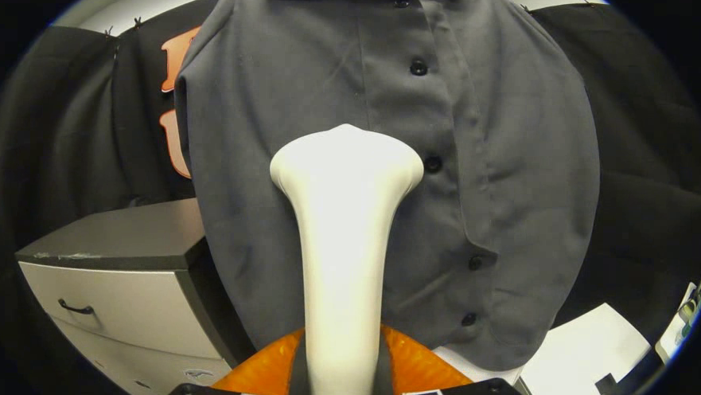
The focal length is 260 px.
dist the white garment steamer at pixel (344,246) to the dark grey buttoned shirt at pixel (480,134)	20.3 centimeters
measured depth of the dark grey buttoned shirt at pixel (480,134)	23.7 centimeters
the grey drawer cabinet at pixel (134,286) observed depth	21.5 centimeters
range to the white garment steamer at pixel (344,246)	12.7 centimeters
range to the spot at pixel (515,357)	21.6 centimeters
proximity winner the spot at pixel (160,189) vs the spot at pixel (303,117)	the spot at pixel (303,117)
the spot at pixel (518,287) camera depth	23.6 centimeters
